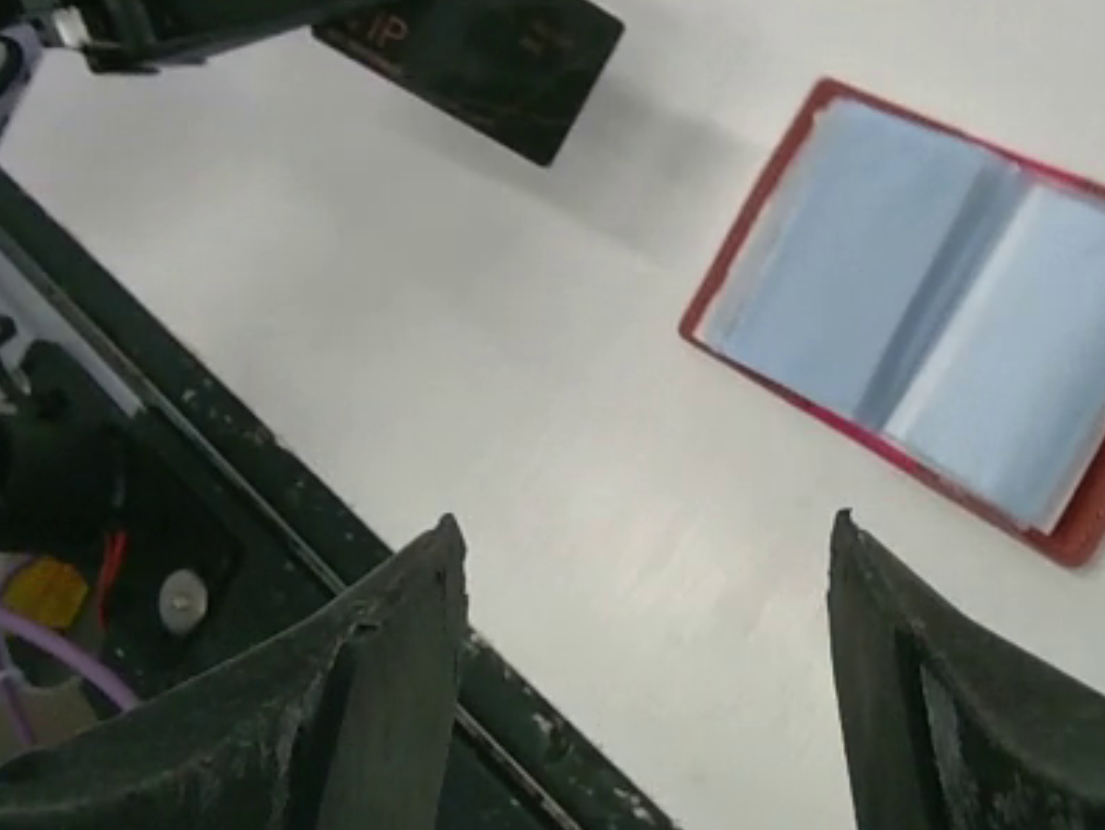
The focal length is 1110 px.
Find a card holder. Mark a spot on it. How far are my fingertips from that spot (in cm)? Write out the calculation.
Where the fingertips would meet: at (643, 558), depth ≈ 14.9 cm
Card holder: at (997, 321), depth ≈ 33.0 cm
Ahead = object depth - fingertip depth = 33.0 - 14.9 = 18.1 cm
Right of the fingertips ≈ 9.8 cm
Down from the fingertips ≈ -4.7 cm
Distance = √(ahead² + right² + down²) = √(18.1² + 9.8² + (-4.7)²) = 21.1 cm
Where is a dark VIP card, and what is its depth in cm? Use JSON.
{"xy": [497, 43], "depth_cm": 34.6}
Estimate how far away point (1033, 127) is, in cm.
34.7
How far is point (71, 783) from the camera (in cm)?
6.9
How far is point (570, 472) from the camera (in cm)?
40.8
